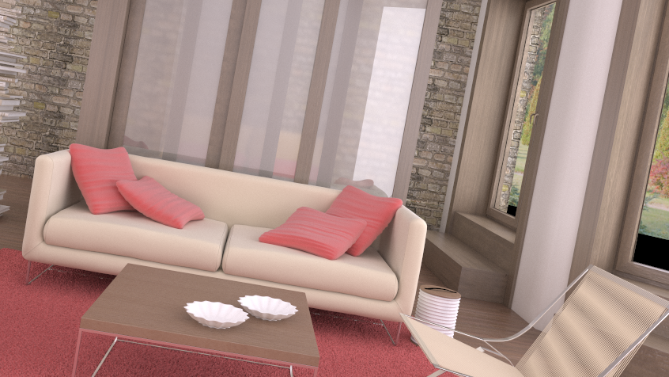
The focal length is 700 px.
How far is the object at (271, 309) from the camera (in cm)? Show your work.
Opposite edges: (238, 299), (296, 311)
Physical size ≈ 24.4 cm
Size in pixels = √((296 - 238)² + (311 - 299)²) = 59 px
Depth = focal length × physical size / size in pixels = 700 × 24.4 / 59 = 289.5 cm
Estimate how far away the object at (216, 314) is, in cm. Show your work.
Opposite edges: (184, 308), (249, 317)
Physical size ≈ 24.7 cm
Size in pixels = √((249 - 184)² + (317 - 308)²) = 66 px
Depth = focal length × physical size / size in pixels = 700 × 24.7 / 66 = 262.0 cm
